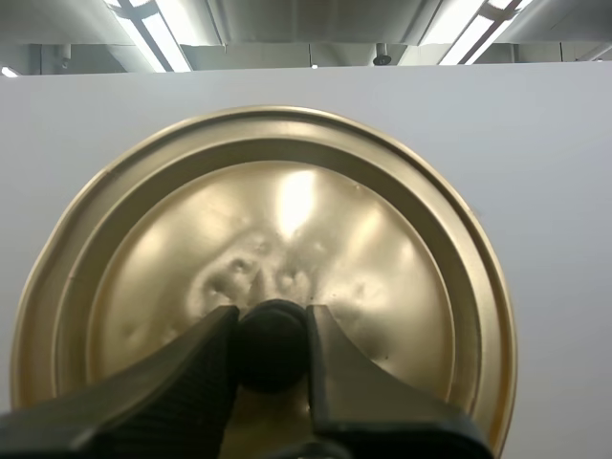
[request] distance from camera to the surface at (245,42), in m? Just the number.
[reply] 3.012
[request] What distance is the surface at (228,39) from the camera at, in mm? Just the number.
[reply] 3005
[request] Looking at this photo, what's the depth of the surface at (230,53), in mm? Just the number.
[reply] 2959
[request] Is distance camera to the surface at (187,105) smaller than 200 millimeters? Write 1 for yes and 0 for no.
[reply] 0
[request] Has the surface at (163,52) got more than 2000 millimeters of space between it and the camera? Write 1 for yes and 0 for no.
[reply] 1
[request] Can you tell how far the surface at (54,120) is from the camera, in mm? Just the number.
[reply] 418
